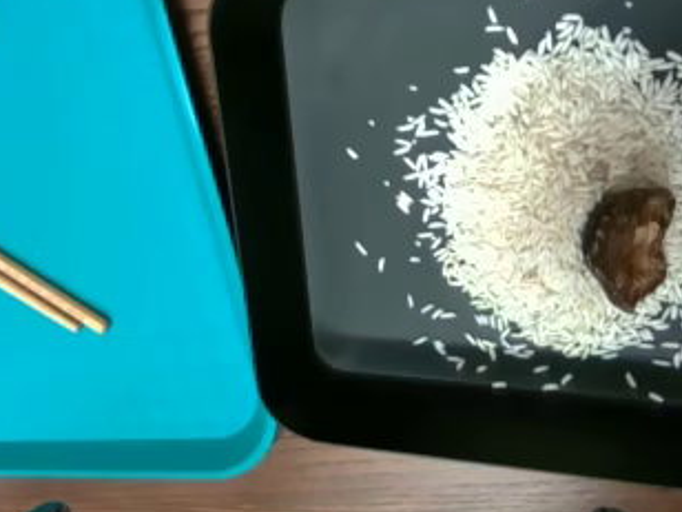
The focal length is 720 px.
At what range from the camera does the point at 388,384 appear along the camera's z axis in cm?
32.3

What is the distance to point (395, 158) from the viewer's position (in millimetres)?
285

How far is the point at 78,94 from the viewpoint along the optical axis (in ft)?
1.033

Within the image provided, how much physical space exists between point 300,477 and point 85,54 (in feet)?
0.741

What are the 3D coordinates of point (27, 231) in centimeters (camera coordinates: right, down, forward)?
(-15.5, -1.2, 35.2)

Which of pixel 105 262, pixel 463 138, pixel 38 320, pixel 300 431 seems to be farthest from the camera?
pixel 38 320

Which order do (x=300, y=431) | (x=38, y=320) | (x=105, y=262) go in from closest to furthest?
(x=300, y=431), (x=105, y=262), (x=38, y=320)

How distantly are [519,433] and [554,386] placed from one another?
25 mm

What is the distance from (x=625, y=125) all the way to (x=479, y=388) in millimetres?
125

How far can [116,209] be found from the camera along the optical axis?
13.08 inches

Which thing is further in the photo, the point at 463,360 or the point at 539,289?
the point at 463,360

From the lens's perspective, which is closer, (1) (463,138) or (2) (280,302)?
(1) (463,138)

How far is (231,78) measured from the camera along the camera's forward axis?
27.9 cm

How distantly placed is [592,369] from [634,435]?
1.20 inches

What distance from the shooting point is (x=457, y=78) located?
0.873 feet

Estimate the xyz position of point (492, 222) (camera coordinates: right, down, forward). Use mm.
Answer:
(59, -13, 281)

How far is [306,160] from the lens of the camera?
29.7cm

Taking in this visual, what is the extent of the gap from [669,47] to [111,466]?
1.081 feet

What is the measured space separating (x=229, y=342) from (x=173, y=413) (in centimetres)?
6.0

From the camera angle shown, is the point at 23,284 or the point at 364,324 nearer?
the point at 364,324

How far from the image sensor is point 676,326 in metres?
0.276

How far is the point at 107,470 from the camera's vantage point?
1.261 ft

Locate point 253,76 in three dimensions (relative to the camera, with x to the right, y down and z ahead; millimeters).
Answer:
(-34, -70, 282)
